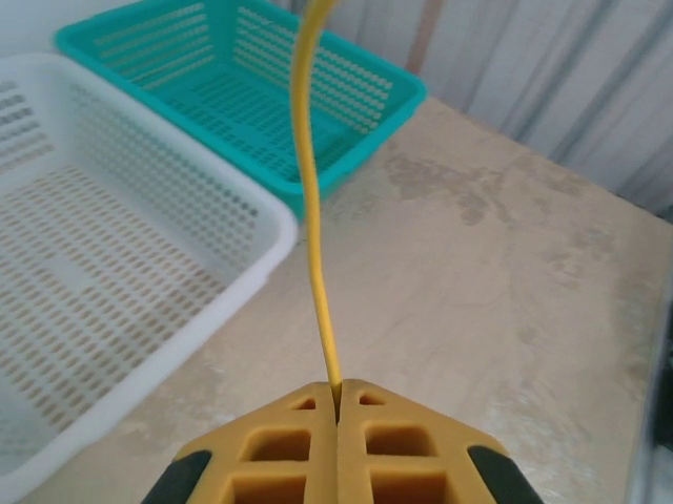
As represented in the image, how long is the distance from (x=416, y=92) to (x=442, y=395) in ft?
1.09

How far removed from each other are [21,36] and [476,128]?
624 millimetres

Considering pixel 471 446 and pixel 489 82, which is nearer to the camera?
pixel 471 446

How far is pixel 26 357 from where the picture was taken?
0.33 meters

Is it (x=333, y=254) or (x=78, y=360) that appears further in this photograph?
(x=333, y=254)

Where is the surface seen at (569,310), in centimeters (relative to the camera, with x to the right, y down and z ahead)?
(26.5, 6.8, 45.5)

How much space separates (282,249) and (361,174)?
250 millimetres

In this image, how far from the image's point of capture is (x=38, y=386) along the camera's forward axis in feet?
1.03

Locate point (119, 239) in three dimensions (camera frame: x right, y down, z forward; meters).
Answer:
(-0.211, -0.009, 0.404)

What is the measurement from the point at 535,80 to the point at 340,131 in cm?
33.0

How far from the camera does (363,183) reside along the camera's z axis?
522 millimetres

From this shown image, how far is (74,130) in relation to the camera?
433 mm

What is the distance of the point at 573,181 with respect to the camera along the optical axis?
23.67 inches

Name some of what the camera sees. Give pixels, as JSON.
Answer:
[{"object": "yellow cable", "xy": [312, 210]}]

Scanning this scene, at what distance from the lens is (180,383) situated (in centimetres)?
34.0

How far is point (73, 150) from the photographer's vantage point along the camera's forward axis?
17.61 inches

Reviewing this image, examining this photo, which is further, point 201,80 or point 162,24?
point 201,80

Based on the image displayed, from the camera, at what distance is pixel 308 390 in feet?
0.28
